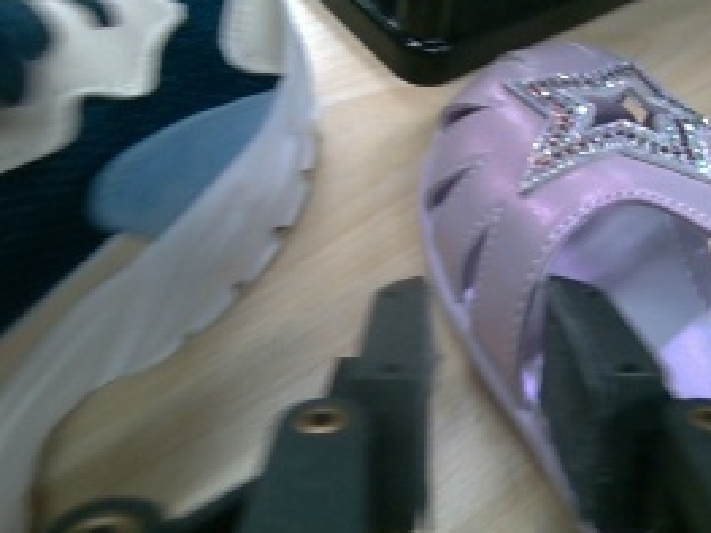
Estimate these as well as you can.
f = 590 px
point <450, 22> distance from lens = 179 millimetres.
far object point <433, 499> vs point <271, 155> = Point <271, 155>.
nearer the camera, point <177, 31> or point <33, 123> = Point <33, 123>.
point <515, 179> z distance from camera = 107 millimetres.
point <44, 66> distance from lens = 97 millimetres.
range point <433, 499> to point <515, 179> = 66 millimetres.
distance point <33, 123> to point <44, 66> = 12 millimetres.
